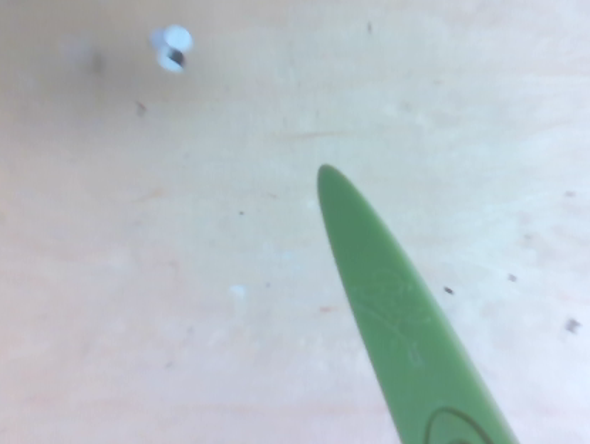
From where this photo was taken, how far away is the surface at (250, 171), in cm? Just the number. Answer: 32
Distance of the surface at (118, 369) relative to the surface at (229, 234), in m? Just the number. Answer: 0.06
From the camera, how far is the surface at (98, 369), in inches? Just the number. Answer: 13
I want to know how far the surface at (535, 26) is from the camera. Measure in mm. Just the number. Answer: 307
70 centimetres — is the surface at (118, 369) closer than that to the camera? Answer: yes
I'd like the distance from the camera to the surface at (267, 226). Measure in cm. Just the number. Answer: 32
